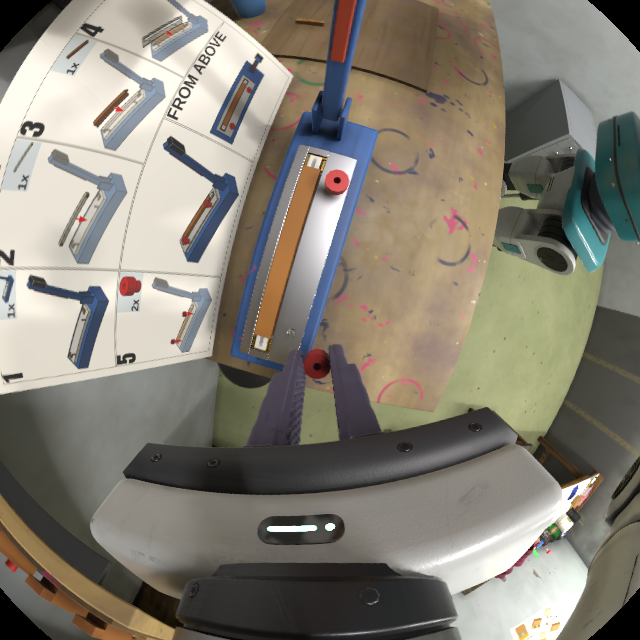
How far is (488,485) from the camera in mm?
41

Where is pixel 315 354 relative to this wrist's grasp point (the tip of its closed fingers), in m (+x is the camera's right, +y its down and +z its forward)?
(-0.001, -0.007, -0.014)

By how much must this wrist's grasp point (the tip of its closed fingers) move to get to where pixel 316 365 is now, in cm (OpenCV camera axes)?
(0.0, 0.4, -0.1)

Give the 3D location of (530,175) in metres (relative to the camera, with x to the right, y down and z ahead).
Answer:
(0.657, -0.451, 0.495)

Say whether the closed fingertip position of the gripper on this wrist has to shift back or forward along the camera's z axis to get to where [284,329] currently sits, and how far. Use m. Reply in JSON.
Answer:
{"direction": "forward", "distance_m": 0.044}

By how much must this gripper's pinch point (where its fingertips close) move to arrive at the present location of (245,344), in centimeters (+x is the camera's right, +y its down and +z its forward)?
(-7.5, -0.8, 4.7)

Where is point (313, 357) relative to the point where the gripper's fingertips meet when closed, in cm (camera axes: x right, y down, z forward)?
(-0.3, -0.5, -1.3)

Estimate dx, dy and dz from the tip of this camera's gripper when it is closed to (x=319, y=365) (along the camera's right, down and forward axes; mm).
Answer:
(2, 4, -2)

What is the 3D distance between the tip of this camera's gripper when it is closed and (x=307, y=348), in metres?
0.068

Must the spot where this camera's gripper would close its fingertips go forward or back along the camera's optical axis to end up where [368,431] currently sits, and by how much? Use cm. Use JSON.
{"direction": "back", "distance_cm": 11.6}

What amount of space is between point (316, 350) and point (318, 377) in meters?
0.022

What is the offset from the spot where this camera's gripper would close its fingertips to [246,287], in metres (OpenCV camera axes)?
(-0.076, -0.068, 0.053)

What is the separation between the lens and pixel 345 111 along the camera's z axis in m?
0.172

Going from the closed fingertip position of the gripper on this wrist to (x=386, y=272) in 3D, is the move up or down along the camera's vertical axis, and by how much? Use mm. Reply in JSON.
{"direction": "up", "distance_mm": 93}

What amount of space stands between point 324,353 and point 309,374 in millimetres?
21

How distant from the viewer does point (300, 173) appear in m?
0.218

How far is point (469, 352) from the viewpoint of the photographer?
128.5 centimetres

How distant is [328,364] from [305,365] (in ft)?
0.059

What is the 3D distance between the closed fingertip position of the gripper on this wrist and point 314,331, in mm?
67

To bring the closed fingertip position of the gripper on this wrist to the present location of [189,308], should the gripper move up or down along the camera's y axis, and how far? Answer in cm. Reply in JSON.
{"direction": "up", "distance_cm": 4.7}
